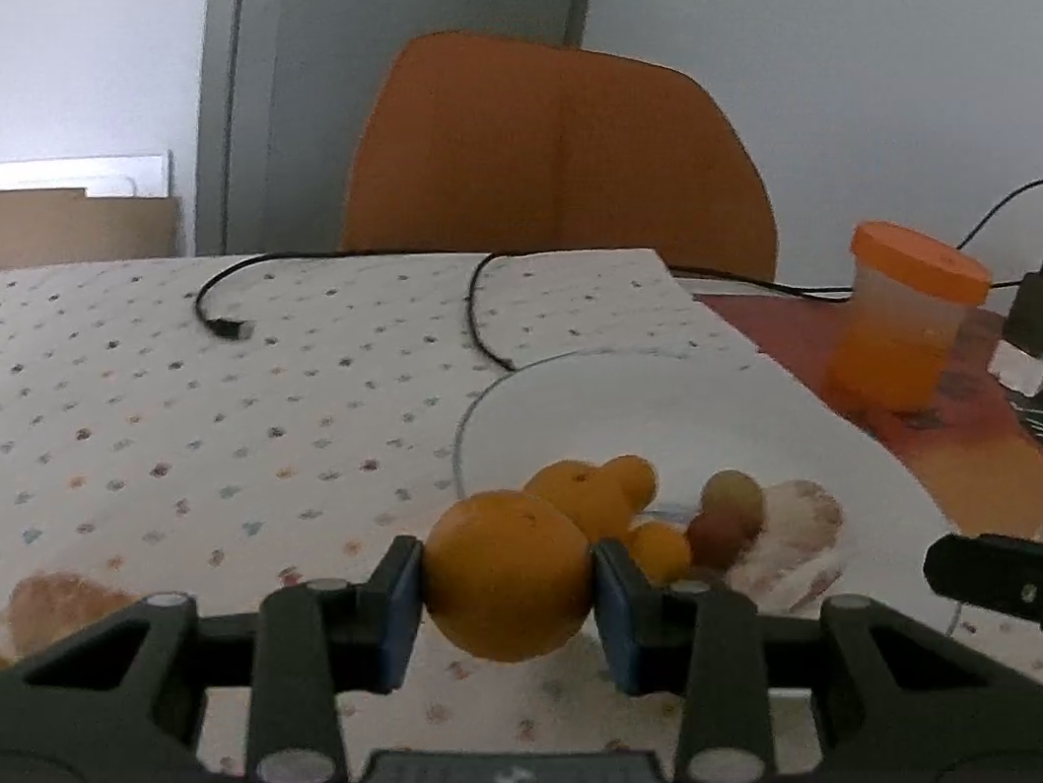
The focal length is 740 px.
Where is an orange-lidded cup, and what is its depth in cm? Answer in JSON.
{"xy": [916, 289], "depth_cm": 39.1}
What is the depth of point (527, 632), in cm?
13.2
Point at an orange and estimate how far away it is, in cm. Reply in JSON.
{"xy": [506, 569], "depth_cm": 13.2}
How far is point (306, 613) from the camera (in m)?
0.094
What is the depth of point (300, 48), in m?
1.395
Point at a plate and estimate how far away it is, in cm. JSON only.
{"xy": [697, 418], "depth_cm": 33.7}
